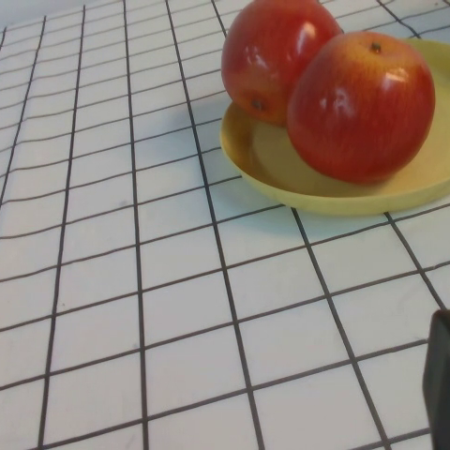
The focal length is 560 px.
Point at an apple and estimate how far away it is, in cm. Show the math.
Location: (360, 112)
Edge pixels: (329, 176), (397, 39)
Apparent size = √((397 − 329)² + (176 − 39)²) = 153 px
True size ≈ 8.0 cm
Depth = focal length × true size / apparent size = 560 × 8.0 / 153 = 29.3 cm
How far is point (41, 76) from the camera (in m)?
0.545
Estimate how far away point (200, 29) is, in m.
0.552
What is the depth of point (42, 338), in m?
0.301
